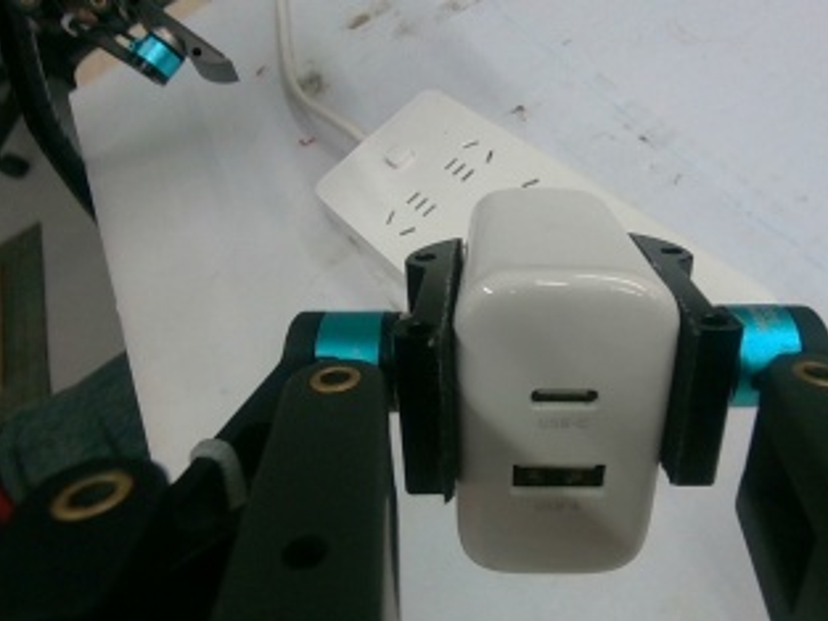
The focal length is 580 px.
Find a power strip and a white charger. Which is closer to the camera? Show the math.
Power strip: at (406, 188), depth ≈ 27.8 cm
White charger: at (564, 310), depth ≈ 8.4 cm
Comparison: 8.4 < 27.8
Answer: white charger
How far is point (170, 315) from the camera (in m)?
0.320
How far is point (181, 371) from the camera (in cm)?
29.9
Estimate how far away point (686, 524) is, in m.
0.209
